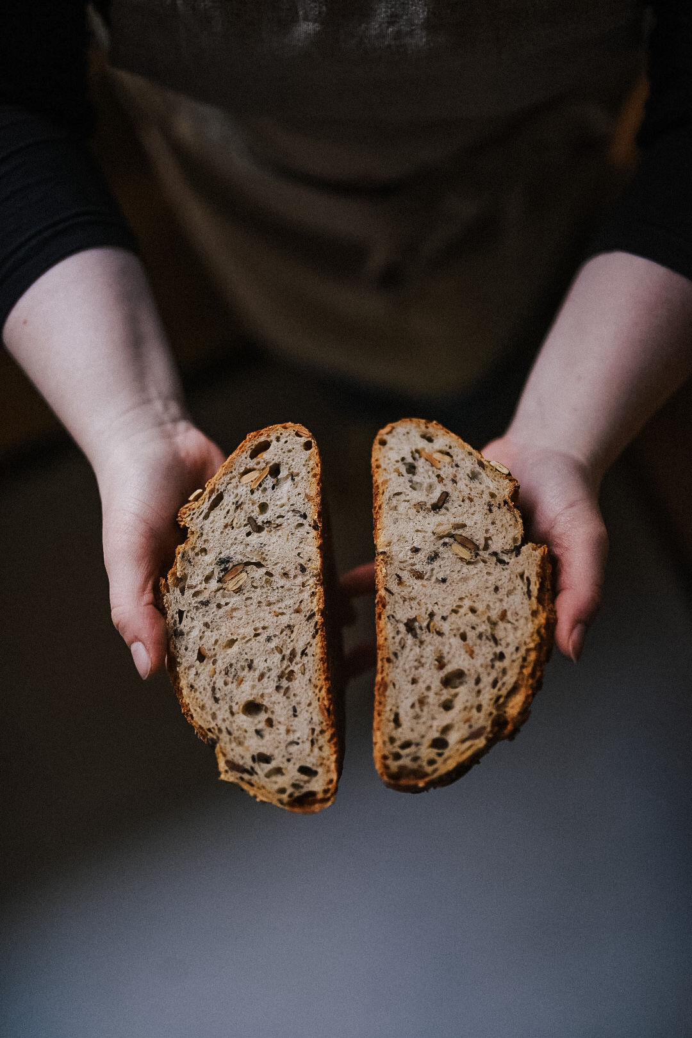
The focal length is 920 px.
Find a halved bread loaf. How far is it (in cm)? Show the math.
Position in the image: (261, 623)
Edges: (248, 436), (276, 803)
Size in pixels = √((276 − 248)² + (803 − 436)²) = 368 px
True size ≈ 17.5 cm
Distance from the camera = focal length × true size / size in pixels = 920 × 17.5 / 368 = 43.8 cm
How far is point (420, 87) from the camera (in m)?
0.469
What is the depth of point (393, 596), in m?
0.438
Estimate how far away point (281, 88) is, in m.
0.474
